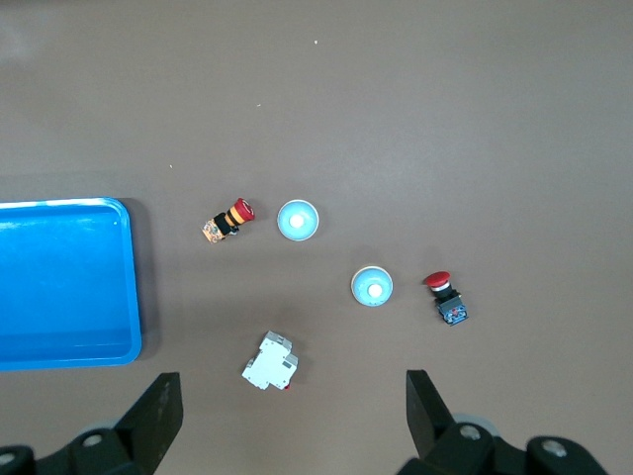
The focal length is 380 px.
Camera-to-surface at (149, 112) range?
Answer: around 59.0 cm
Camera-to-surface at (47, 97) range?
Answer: around 59.1 cm
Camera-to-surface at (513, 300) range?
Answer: around 60.7 cm
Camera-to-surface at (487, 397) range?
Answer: around 62.2 cm
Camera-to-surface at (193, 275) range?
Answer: around 61.2 cm
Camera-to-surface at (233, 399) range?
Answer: around 63.0 cm
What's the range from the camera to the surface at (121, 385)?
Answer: around 63.1 cm
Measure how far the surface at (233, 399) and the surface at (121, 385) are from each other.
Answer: around 18.9 cm
